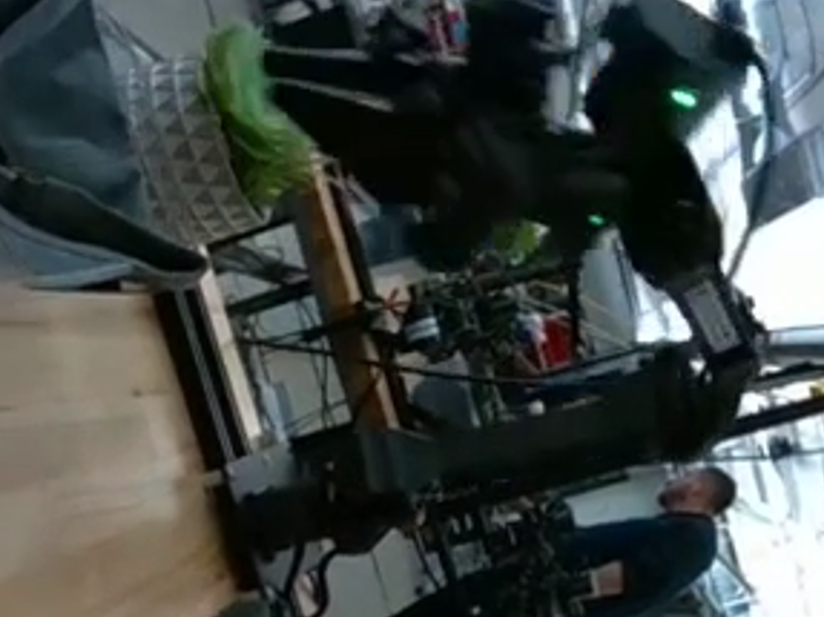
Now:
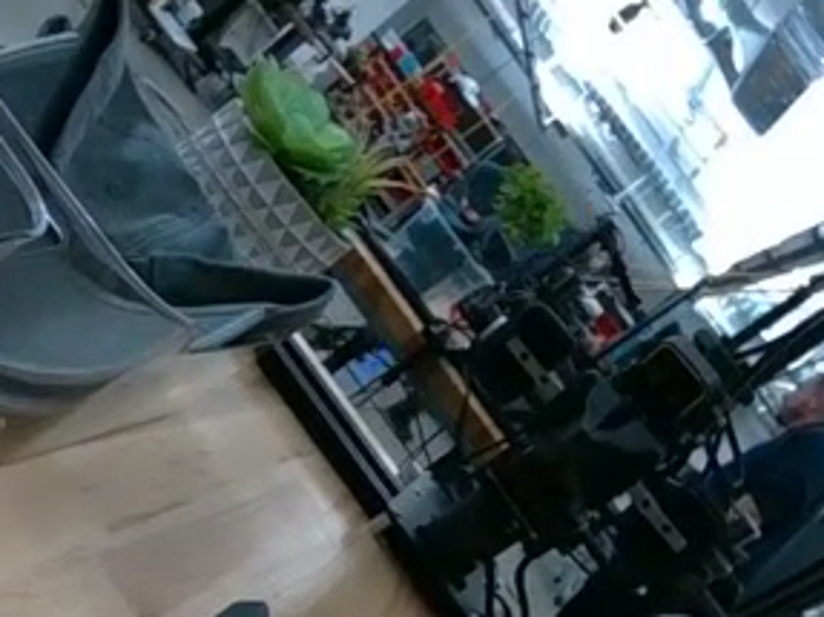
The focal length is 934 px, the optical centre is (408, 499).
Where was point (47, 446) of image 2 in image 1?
out of view
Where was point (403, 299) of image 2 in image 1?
[350, 267]
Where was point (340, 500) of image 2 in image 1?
[184, 445]
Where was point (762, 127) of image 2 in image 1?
[757, 222]
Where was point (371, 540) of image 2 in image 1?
[200, 492]
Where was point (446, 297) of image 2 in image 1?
[399, 276]
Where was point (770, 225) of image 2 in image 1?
hidden
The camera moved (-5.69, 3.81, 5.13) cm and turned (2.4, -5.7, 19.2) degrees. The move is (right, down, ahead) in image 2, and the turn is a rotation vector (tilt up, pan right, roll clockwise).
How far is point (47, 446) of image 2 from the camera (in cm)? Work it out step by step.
Same point in image 1: out of view, so can't triangulate
Depth ≈ 42.3 cm
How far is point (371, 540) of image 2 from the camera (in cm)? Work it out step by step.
Same point in image 1: (200, 492)
Lens distortion: small
Without the rotation = (200, 492) rotated by (-2.4, 5.7, -19.2) degrees = (309, 583)
Shift in x = 309 − 371 = -62 px
Pixels from centre = 309 − 408 = -99 px
Depth = (focal length × move right − pixels from centre × move ahead) / shift = (934 × (-5.69) − (-99) × 5.13) / (-62) = (-5314.46 − (-507.87)) / (-62) = -4806.59 / (-62) = 77.5 cm
